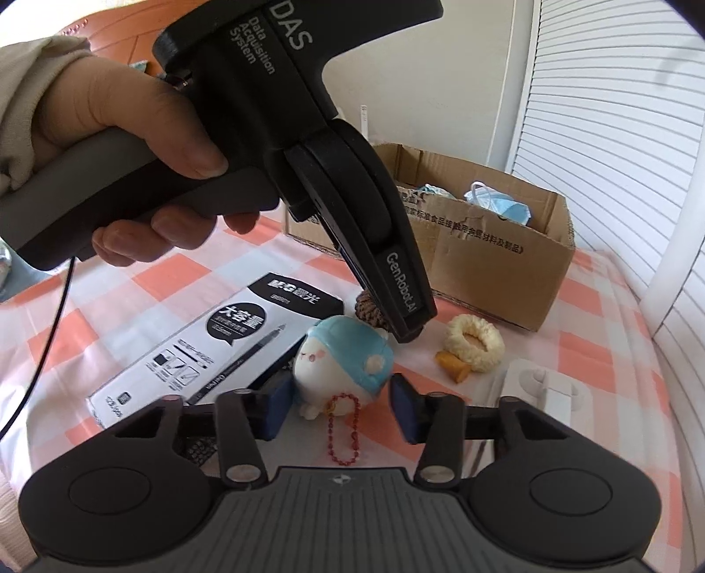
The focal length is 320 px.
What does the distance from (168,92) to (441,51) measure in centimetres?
100.8

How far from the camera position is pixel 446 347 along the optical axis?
0.208m

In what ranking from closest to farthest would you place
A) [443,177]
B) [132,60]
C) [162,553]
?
[162,553]
[443,177]
[132,60]

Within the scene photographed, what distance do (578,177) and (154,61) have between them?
115.1cm

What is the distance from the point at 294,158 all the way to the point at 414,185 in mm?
422

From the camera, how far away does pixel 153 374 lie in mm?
146

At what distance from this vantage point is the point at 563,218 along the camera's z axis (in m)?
0.267

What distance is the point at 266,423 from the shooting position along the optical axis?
9.1cm

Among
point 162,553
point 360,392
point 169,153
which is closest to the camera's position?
point 162,553

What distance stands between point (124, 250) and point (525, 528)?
0.139 m

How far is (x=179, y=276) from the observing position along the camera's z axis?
0.256 metres

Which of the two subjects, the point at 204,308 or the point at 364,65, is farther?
the point at 364,65

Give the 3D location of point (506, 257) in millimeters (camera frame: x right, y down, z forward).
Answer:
(115, -32, 209)

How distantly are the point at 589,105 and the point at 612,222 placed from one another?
26.6 cm

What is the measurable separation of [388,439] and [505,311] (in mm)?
139

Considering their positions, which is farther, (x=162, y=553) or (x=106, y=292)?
(x=106, y=292)

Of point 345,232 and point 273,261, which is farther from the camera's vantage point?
point 273,261

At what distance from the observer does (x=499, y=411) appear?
0.081 metres

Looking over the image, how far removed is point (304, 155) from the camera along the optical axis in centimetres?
8.2

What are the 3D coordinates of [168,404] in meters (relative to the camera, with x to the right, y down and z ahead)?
(-0.049, 0.029, 0.081)

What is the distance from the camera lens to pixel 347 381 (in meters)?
0.126

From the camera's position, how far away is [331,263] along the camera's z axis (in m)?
0.287

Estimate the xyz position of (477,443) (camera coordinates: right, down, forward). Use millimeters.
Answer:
(67, 69, 142)
